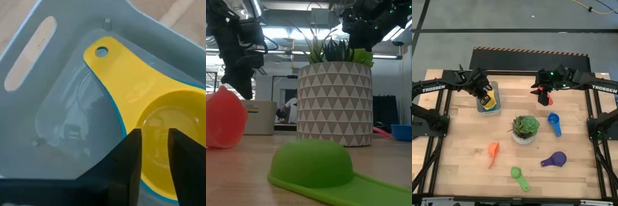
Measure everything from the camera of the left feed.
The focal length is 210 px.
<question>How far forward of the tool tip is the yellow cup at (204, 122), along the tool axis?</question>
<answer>2.2 in</answer>
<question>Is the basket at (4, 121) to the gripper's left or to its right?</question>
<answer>left</answer>
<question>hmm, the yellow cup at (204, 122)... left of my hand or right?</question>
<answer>right</answer>
